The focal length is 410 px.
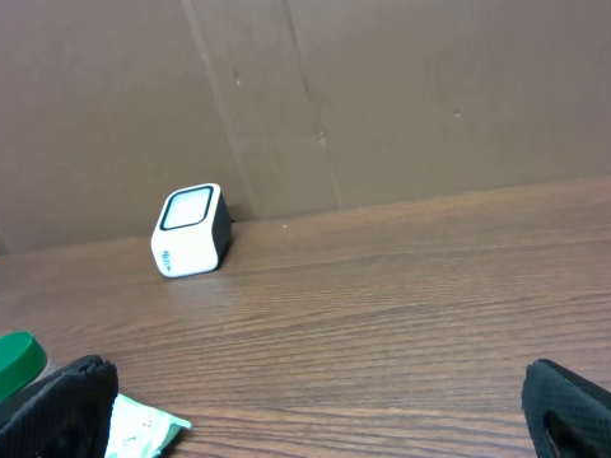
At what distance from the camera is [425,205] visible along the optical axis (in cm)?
59.1

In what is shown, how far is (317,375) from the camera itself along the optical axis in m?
0.35

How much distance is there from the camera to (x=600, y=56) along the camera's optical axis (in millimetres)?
480

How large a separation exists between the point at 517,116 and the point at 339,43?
10.13 inches

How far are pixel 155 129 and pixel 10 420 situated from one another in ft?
2.22

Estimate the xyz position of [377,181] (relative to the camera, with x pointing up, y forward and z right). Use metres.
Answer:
(0.073, 0.627, 0.111)

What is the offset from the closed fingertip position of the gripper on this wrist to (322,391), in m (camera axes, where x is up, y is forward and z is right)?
(-0.097, 0.238, 0.009)

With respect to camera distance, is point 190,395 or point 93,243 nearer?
point 190,395

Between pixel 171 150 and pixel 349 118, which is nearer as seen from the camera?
pixel 349 118

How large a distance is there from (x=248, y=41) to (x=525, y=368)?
0.52 meters

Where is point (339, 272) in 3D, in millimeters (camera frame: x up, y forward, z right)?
(-52, 490, 41)

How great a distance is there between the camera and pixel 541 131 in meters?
0.54

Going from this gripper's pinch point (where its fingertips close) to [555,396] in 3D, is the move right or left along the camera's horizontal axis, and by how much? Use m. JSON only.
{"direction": "right", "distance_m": 0.045}

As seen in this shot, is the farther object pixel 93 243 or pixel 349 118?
pixel 93 243

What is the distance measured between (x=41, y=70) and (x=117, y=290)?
39.5 centimetres

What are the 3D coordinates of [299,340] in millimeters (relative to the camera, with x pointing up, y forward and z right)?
(-107, 398, -5)

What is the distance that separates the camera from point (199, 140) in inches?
26.49

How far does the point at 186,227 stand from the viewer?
57.4cm

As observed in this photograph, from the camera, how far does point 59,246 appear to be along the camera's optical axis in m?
0.89

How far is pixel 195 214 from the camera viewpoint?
0.59m

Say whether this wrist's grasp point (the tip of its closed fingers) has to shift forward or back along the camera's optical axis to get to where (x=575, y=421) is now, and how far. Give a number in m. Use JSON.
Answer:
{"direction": "back", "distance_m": 0.022}

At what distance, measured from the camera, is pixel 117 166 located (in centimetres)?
74.4

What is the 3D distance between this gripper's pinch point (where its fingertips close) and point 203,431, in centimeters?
27.9

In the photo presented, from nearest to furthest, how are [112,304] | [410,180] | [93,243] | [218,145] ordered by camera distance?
[112,304], [410,180], [218,145], [93,243]

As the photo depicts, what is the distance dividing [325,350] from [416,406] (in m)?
0.10

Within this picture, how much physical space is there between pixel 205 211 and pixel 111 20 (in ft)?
1.04

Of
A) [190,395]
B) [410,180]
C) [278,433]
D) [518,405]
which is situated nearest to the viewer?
[518,405]
